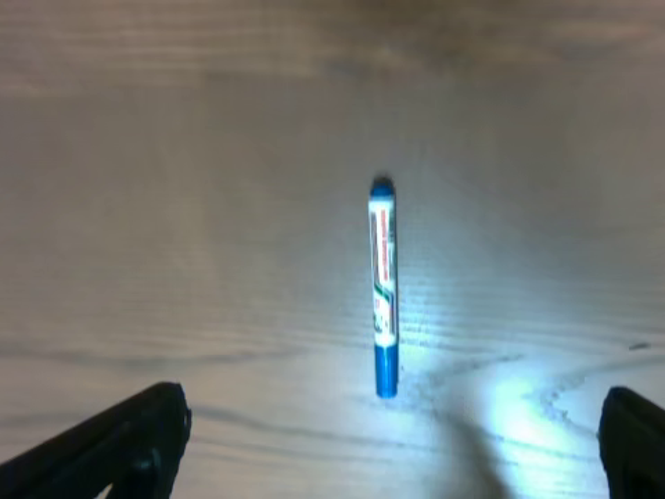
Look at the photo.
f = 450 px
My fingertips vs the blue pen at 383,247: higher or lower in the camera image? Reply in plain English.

In the camera image, the fingertips appear lower than the blue pen at 383,247.

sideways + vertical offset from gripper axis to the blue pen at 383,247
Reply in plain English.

The alignment correction needed for the blue pen at 383,247 in the gripper's own frame is 0.4 centimeters left and 4.9 centimeters down.

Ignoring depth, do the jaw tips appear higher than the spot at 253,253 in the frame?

No.

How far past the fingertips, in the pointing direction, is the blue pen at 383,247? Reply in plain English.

In the gripper's forward direction, the gap from the tips to the blue pen at 383,247 measures 18.0 centimeters.

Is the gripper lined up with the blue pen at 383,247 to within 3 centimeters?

no

